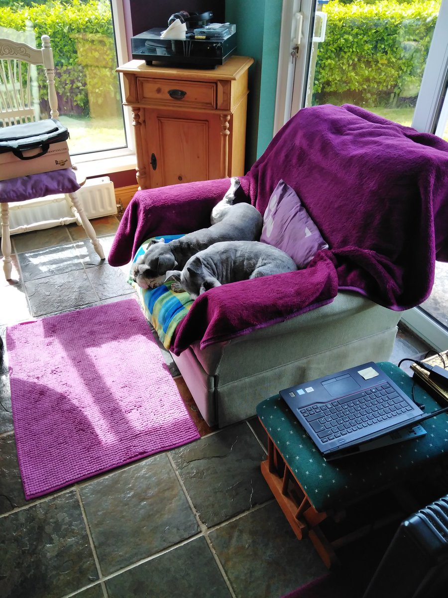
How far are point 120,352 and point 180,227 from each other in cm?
61

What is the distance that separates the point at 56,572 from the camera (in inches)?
50.6

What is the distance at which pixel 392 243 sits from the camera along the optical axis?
1.47 m

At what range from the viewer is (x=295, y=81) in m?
2.52

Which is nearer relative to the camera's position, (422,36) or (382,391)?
(382,391)

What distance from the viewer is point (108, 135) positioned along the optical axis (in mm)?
3104

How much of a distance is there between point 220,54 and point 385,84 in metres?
0.81

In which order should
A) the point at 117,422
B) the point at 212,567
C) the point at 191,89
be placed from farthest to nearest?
the point at 191,89
the point at 117,422
the point at 212,567

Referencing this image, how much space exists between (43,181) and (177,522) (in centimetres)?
169

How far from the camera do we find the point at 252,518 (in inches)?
55.4

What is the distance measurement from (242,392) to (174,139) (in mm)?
1536

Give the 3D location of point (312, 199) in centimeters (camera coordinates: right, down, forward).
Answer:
(34, -38, 176)

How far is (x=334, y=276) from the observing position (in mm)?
1438

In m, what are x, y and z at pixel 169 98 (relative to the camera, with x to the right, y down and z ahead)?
(-0.28, -1.03, 2.37)

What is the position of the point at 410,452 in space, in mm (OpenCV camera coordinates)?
(494, 404, 1219)

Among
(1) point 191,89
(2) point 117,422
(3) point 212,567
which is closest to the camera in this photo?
(3) point 212,567

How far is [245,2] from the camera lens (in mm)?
2502

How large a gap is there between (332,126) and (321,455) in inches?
49.5

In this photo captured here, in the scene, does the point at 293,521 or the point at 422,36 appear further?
the point at 422,36

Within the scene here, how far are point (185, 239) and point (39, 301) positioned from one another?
0.94 m

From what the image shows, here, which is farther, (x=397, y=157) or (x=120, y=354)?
(x=120, y=354)

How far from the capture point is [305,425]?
122 cm

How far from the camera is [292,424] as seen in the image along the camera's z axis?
49.8 inches
